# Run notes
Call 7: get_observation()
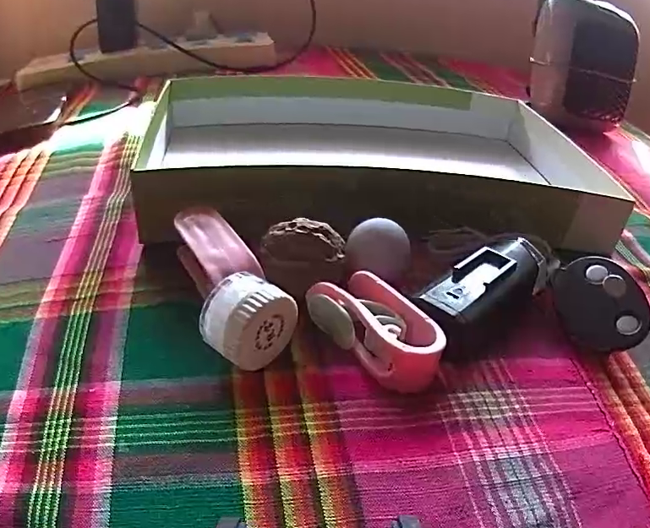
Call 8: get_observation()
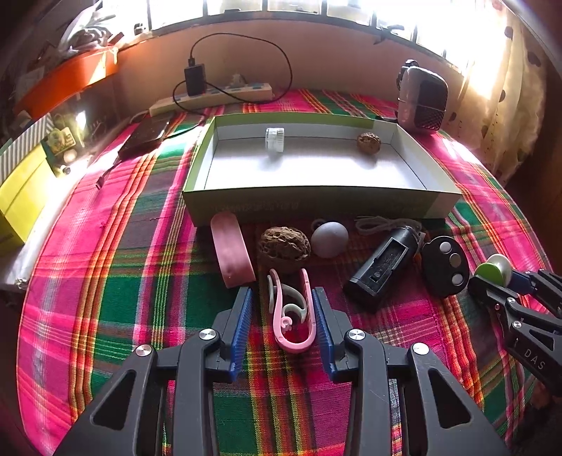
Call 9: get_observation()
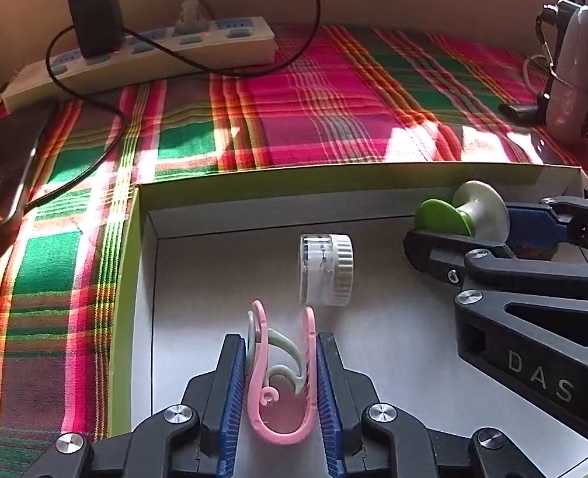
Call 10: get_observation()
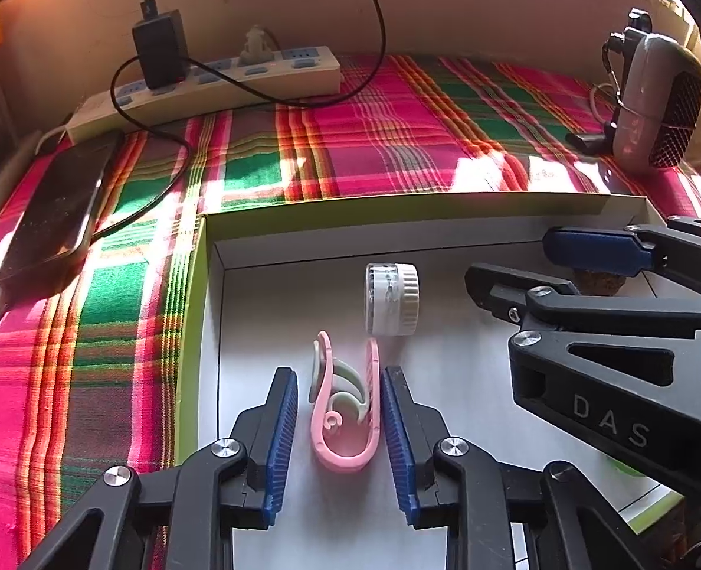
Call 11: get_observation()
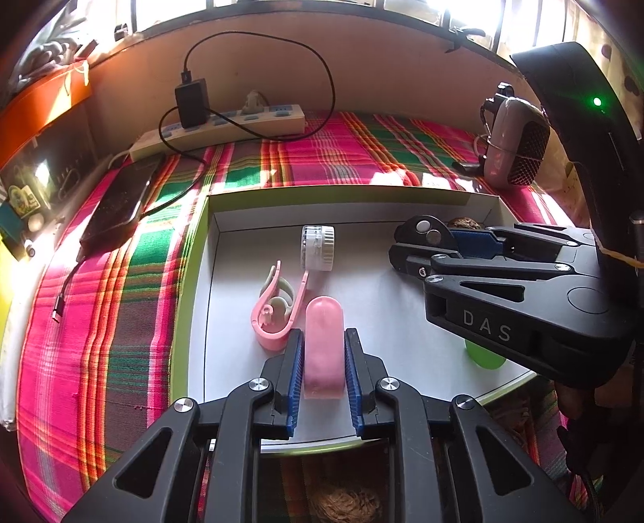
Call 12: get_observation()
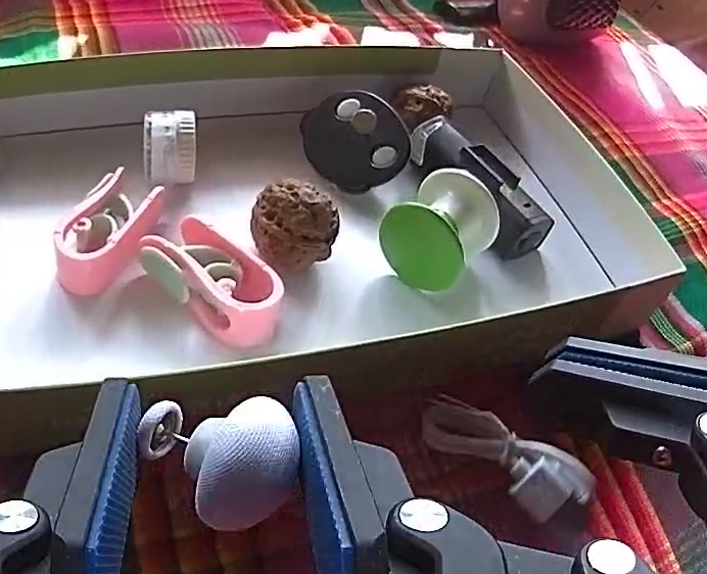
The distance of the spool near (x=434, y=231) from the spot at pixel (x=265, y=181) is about 7.5 cm.
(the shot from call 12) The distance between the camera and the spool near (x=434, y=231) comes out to 20.3 cm.
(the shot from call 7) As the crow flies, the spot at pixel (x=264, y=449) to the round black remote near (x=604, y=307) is 14.2 cm.
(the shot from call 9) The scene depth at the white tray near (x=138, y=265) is 12.3 cm.
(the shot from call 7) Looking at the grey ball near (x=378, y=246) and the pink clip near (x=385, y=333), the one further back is the grey ball.
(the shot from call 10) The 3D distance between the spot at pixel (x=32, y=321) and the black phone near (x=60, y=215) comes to 7.3 cm.
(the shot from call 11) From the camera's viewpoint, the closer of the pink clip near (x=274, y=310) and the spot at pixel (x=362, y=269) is the pink clip near (x=274, y=310).
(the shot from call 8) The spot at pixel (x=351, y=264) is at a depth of 14.3 cm.
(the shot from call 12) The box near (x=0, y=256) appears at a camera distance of 18.7 cm.
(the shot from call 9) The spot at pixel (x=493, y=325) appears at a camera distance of 7.2 cm.
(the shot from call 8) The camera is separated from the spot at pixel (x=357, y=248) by 15.1 cm.
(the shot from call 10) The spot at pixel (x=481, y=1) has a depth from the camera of 31.5 cm.
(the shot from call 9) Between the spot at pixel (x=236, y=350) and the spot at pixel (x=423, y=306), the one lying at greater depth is the spot at pixel (x=423, y=306).
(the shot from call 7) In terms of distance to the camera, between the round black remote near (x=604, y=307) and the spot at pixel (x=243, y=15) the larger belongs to the spot at pixel (x=243, y=15).
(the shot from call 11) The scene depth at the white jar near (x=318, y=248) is 13.7 cm.
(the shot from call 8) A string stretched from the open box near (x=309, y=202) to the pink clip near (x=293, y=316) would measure 7.5 cm.
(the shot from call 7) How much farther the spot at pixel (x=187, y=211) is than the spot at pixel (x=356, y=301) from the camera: 2.7 cm.
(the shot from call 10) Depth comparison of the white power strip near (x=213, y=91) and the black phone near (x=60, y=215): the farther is the white power strip.
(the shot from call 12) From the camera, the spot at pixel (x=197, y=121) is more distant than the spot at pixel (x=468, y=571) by 18.2 cm.
